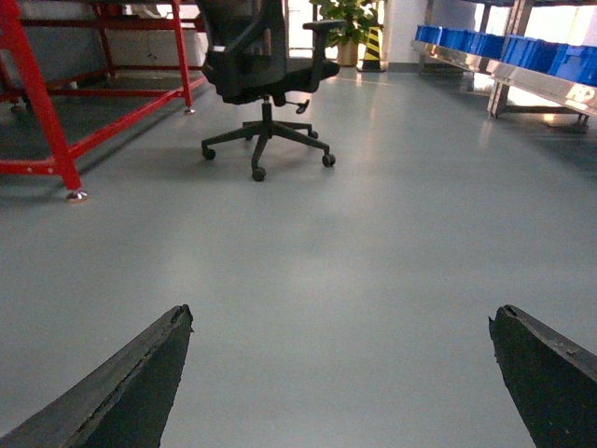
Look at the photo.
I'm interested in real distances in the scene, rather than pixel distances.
(1) What's the distance between the point at column 550, row 69 and the point at column 20, row 432?
Solution: 7.5 feet
(2) What's the distance between the point at column 74, row 194 and the point at column 302, row 194?
Solution: 2.9 feet
(3) What's the distance between the point at column 522, row 341 and the point at column 260, row 197?
Solution: 4.6 feet
